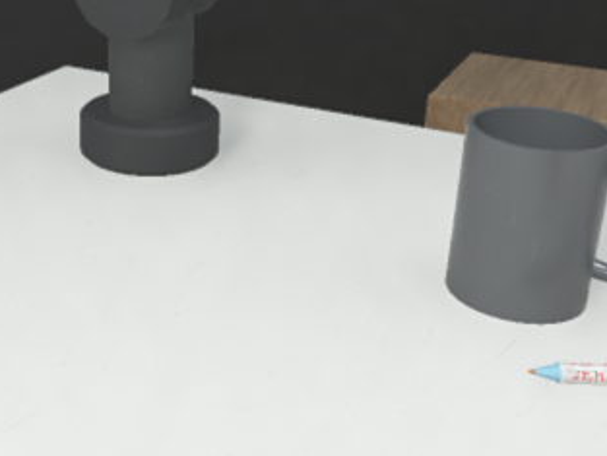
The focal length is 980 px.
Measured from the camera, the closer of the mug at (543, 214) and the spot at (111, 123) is the mug at (543, 214).
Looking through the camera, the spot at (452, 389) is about 47.5 centimetres away.
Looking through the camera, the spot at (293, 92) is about 266.2 centimetres away.
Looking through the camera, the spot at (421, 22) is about 261.0 centimetres away.
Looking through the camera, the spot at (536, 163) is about 50.1 centimetres away.
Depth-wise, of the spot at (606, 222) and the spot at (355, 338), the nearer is the spot at (355, 338).
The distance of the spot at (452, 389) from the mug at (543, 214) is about 10.1 centimetres.
